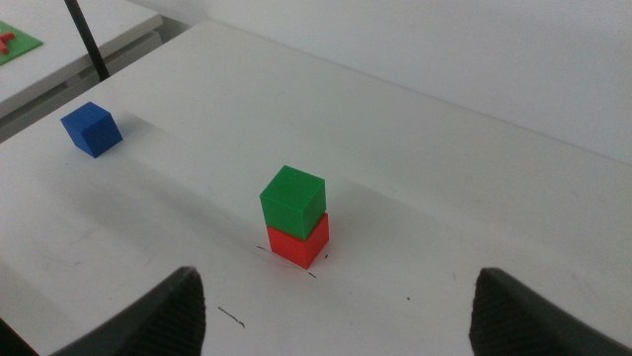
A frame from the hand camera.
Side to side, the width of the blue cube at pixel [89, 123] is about 6.1 centimeters.
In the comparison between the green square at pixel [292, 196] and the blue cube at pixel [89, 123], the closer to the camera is the green square.
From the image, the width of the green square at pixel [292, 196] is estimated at 6.8 centimeters.
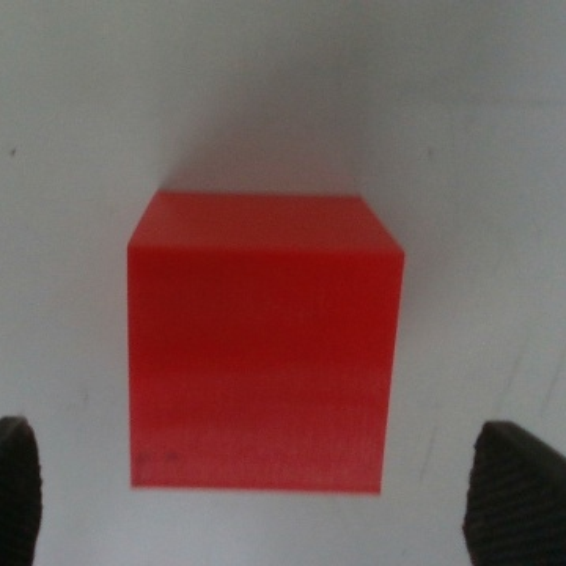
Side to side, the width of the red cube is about 4.9 centimeters.
